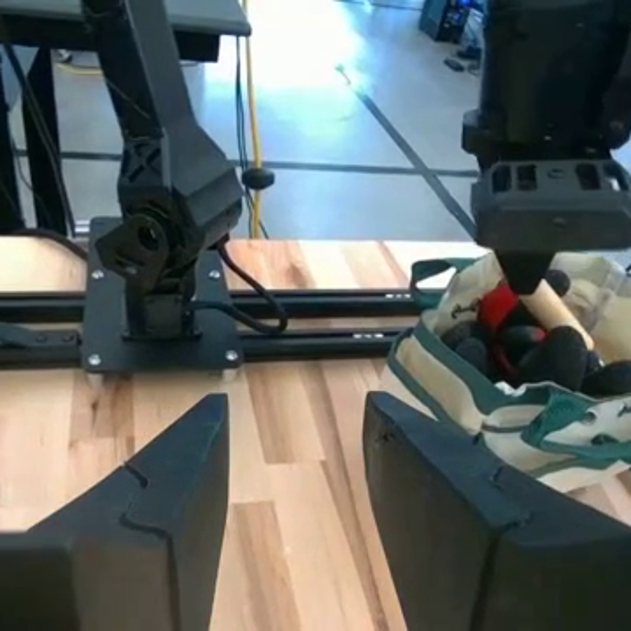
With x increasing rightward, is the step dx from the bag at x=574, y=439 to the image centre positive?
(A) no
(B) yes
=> A
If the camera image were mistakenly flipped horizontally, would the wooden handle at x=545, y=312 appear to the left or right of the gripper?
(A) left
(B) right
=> A
